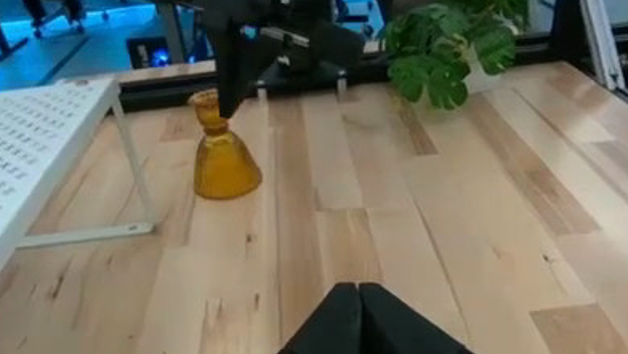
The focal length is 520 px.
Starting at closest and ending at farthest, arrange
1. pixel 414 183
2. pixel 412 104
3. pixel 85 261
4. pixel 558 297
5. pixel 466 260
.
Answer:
pixel 558 297
pixel 466 260
pixel 85 261
pixel 414 183
pixel 412 104

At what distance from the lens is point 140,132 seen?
688 mm

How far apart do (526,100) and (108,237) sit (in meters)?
0.51

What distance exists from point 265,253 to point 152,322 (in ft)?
0.35

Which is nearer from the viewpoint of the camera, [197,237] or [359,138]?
[197,237]

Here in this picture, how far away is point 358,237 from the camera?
44.4 cm

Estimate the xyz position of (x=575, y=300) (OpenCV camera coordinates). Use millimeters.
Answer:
(183, 86, 355)

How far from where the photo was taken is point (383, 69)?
75.0 cm

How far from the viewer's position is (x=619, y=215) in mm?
434

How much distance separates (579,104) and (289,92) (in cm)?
37.5

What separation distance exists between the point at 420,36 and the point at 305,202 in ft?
0.88

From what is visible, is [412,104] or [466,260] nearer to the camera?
[466,260]

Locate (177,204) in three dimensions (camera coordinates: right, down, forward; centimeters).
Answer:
(-13.8, 2.8, 52.1)

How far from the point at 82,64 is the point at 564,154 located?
3.49m

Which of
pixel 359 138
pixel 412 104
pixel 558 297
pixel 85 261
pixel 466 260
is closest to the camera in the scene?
pixel 558 297

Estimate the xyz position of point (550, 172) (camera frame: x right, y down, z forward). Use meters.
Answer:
(0.229, -0.004, 0.504)

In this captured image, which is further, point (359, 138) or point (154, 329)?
point (359, 138)

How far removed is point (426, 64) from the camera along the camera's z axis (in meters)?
0.61

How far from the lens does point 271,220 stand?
18.87 inches

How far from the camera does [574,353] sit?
1.037 feet

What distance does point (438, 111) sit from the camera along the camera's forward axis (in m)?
0.65

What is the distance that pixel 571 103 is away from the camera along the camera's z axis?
24.90 inches

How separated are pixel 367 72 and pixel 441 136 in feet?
0.67
